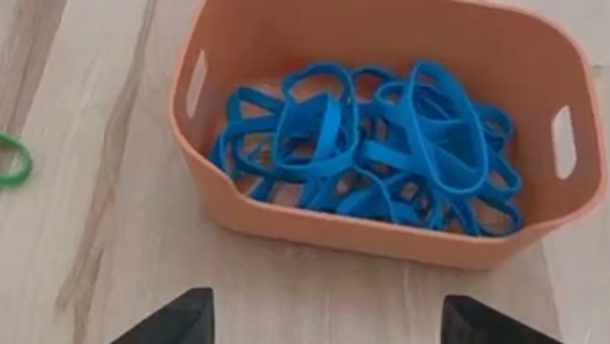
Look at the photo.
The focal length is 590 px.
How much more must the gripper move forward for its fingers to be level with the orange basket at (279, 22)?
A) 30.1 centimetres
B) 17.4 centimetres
B
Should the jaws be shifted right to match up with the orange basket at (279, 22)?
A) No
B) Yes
A
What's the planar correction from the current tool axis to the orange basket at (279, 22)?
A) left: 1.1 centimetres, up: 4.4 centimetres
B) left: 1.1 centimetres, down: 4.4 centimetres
A
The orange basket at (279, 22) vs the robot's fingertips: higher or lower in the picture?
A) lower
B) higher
B
